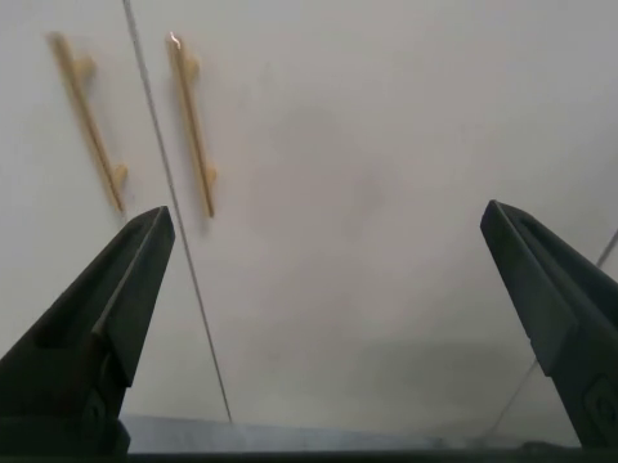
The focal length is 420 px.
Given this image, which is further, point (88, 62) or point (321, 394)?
point (321, 394)

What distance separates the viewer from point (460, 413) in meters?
0.640

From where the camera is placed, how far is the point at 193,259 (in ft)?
1.403

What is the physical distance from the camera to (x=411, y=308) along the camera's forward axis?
46.7 centimetres

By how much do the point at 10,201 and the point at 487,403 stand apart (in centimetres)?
65.4

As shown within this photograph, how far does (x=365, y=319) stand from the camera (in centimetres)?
48.3

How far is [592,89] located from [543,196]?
0.093 m

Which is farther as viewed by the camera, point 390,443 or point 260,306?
point 390,443

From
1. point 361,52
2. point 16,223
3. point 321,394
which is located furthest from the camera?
point 321,394

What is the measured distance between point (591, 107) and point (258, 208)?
27.1cm

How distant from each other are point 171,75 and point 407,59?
167 mm

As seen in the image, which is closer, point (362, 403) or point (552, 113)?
point (552, 113)

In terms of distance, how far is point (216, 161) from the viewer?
34.7 centimetres

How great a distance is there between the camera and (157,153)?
345mm

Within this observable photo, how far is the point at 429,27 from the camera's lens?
27.2 cm

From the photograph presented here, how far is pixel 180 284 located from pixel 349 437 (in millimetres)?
487

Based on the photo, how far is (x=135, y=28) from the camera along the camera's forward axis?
27.8 cm

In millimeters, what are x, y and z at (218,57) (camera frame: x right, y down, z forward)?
(-64, -121, 289)

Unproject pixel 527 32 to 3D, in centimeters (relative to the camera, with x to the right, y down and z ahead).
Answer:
(14.0, -12.9, 27.2)

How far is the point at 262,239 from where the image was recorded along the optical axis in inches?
15.95

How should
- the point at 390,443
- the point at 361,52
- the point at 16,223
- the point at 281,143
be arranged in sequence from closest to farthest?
the point at 361,52
the point at 281,143
the point at 16,223
the point at 390,443

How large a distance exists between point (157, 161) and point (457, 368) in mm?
448

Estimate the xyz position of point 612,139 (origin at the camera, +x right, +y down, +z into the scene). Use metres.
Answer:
(0.230, -0.070, 0.320)
